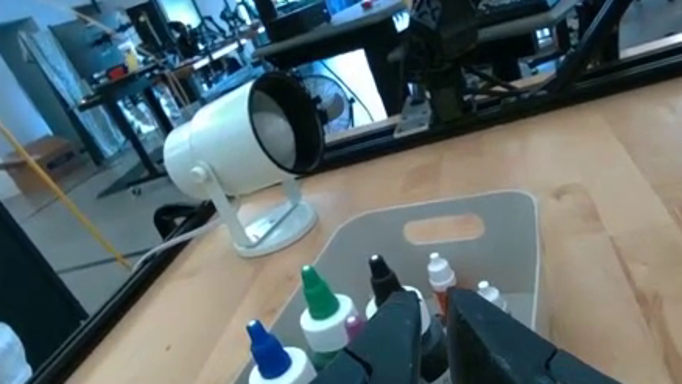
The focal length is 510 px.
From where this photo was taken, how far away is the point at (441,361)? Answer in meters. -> 0.213 meters
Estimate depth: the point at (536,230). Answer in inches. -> 12.4 inches
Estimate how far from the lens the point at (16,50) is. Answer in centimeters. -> 484.5 centimeters
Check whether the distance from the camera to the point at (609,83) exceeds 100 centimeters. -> no
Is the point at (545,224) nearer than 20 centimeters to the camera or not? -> no
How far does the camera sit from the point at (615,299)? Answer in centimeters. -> 31.1 centimeters
